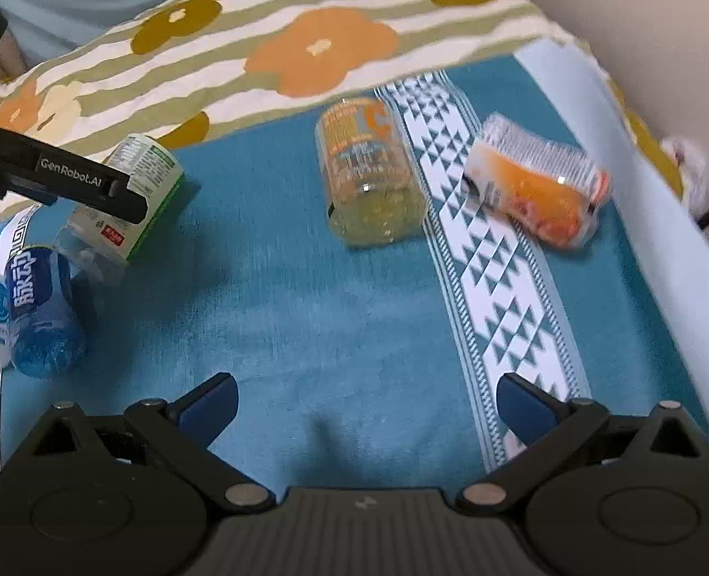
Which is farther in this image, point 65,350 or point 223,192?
point 223,192

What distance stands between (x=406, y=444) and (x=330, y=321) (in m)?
0.086

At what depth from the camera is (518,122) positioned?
0.290 metres

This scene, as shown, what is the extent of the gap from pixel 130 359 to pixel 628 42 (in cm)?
94.7

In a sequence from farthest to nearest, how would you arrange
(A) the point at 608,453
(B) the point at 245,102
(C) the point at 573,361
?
(B) the point at 245,102
(C) the point at 573,361
(A) the point at 608,453

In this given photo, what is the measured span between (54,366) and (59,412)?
0.753 feet

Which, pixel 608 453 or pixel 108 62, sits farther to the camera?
pixel 108 62

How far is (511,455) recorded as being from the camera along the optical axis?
198mm

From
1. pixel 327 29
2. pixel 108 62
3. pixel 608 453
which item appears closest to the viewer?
pixel 608 453

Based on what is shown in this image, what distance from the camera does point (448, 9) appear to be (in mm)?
652

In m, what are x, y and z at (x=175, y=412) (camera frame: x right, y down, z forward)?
(-0.045, 0.031, 0.092)

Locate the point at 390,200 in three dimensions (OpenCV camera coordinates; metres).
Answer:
(0.020, -0.050, 0.225)

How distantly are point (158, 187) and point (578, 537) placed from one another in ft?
1.001

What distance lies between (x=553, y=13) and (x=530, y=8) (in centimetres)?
26.7

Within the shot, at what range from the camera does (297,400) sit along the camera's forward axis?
229 millimetres

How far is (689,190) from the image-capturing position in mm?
515

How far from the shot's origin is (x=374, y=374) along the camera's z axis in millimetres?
229

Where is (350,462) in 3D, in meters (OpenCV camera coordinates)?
(-0.002, 0.096, 0.210)

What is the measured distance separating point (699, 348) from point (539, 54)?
0.299m

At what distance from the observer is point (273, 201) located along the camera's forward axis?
0.290 m

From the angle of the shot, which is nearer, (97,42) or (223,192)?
(223,192)

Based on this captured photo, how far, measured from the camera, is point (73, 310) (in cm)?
24.5

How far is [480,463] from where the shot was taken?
199 millimetres
